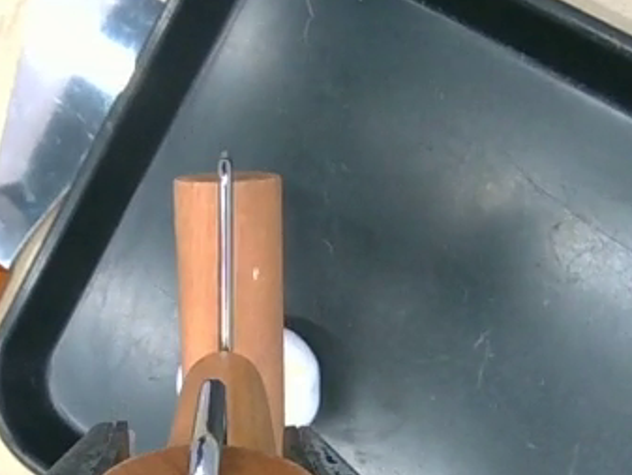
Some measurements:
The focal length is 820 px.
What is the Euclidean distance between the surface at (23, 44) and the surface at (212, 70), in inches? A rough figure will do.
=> 3 in.
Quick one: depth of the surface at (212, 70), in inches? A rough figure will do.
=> 12 in.
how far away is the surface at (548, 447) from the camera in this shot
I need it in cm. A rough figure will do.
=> 29 cm.
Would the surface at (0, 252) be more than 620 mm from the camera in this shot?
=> No.
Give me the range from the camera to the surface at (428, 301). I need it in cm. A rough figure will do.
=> 30 cm.
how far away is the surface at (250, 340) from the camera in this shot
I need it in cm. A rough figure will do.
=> 22 cm.
